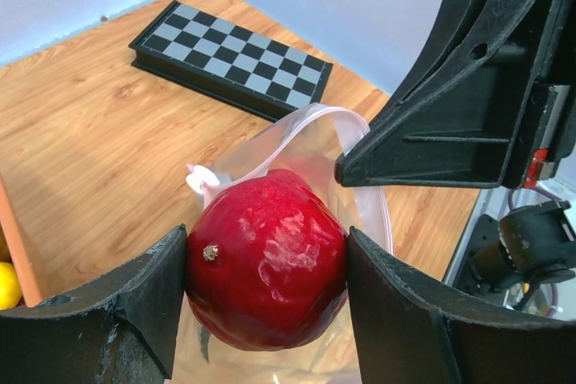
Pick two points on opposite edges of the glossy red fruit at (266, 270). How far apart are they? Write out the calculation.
Actual size ≈ 6.4 cm
Edge pixels: (266, 176), (266, 350)
Size in pixels = 350 − 176 = 174 px
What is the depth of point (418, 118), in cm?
16.1
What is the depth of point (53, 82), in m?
0.524
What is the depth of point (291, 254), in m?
0.119
